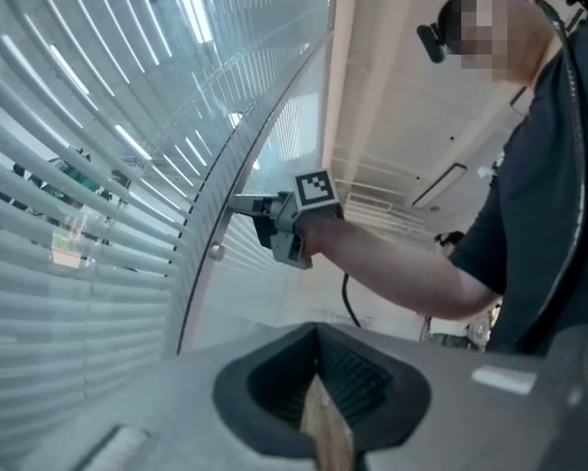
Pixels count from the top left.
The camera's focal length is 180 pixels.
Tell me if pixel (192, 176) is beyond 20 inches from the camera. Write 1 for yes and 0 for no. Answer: 0
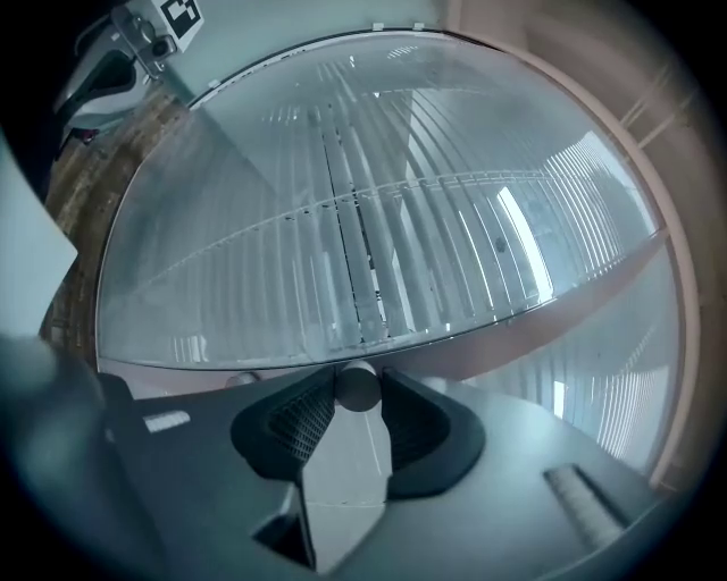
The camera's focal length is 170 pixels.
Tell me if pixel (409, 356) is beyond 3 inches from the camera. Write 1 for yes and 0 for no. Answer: 1
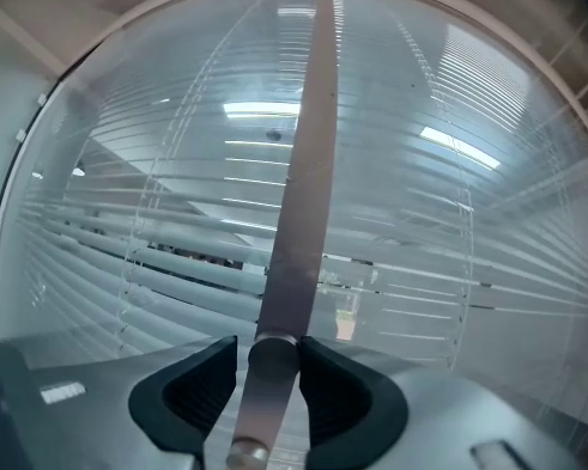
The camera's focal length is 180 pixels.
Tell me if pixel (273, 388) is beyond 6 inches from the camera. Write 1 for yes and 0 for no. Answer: 0
